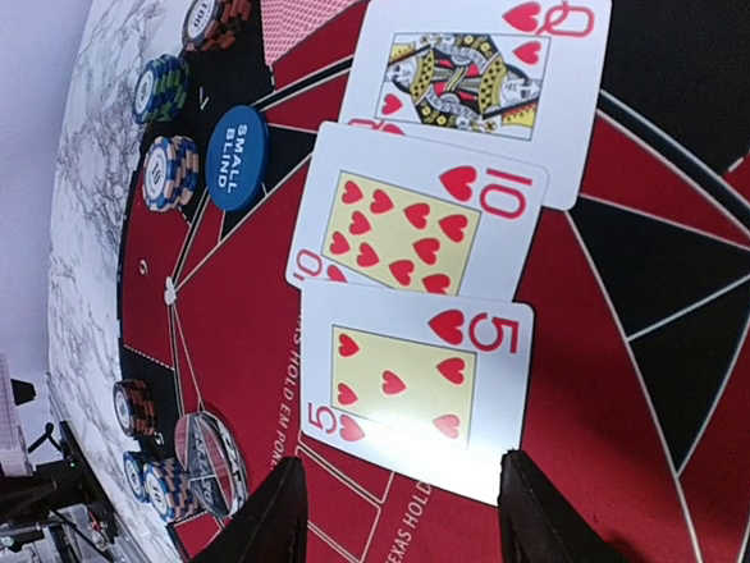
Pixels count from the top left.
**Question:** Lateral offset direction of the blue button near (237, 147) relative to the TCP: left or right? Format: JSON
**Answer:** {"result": "left"}

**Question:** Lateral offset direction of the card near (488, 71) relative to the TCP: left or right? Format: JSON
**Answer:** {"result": "right"}

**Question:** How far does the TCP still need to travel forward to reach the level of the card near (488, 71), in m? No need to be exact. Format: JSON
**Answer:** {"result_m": 0.07}

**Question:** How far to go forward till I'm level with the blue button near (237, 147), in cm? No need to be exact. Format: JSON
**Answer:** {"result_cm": 13}

